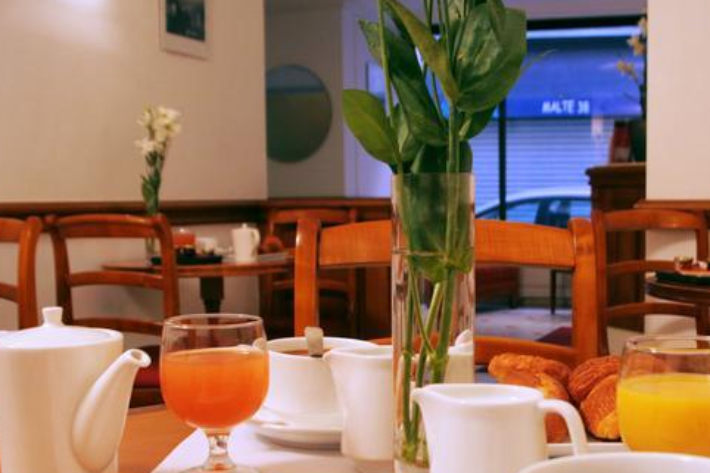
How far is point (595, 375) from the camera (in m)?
1.089
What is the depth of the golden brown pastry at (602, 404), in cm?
101.1
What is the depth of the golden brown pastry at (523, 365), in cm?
111.6
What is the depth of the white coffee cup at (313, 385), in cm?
104.1
